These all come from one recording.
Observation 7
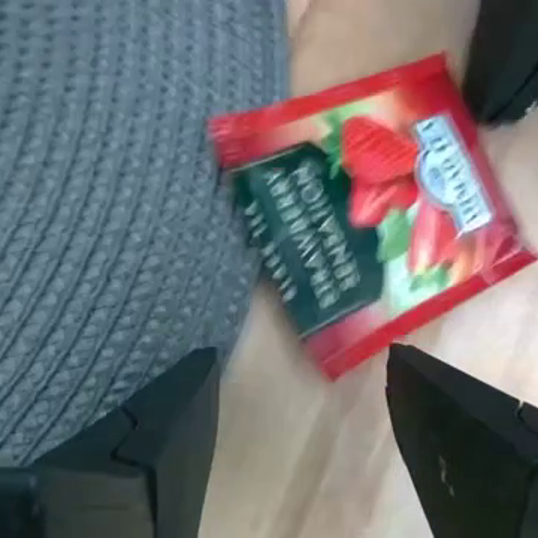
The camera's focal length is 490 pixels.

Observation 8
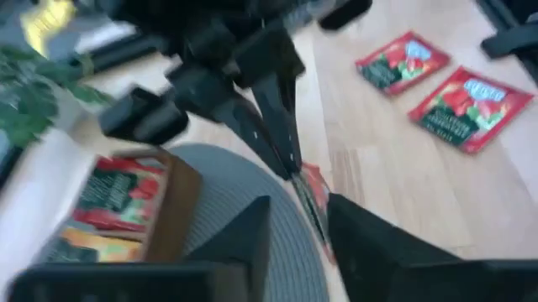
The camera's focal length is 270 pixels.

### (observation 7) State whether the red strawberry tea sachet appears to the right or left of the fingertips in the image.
right

